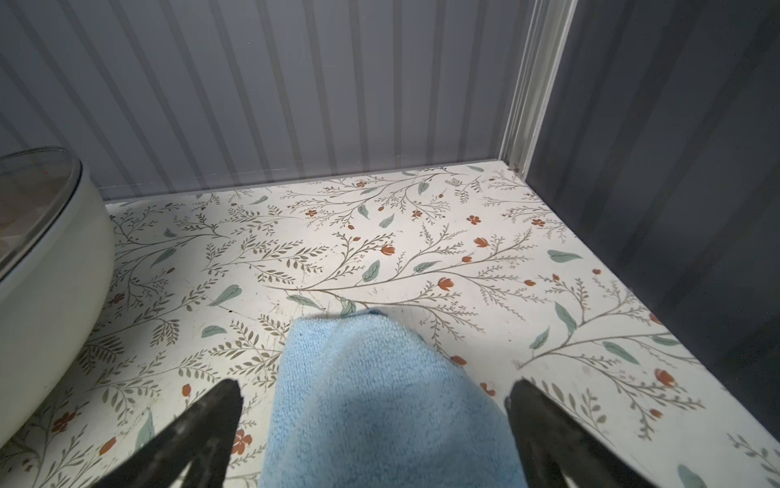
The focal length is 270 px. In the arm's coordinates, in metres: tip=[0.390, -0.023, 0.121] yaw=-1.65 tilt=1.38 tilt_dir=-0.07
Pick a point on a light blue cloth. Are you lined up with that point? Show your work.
Light blue cloth: pixel (383, 415)
Spot straight below the gripper: (384, 453)
Gap right in the image ≈ 0.000 m
Gap up in the image ≈ 0.015 m
Image right, in the arm's axes = (cos(yaw), sin(yaw)) = (cos(-1.65), sin(-1.65)) = (-0.079, -0.997)
Image up, in the arm's axes = (-sin(yaw), cos(yaw)) = (0.997, -0.079)
Move = gap right × image right + gap up × image up = 0.000 × (-0.079, -0.997) + 0.015 × (0.997, -0.079) = (0.015, -0.001) m
New position = tip + move = (0.390, -0.023) + (0.015, -0.001) = (0.405, -0.024) m
Distance to move = √(0.015² + (-0.001)²) = 0.015 m
Lined up (within 0.02 m)? 0.015 < 0.02, so yes
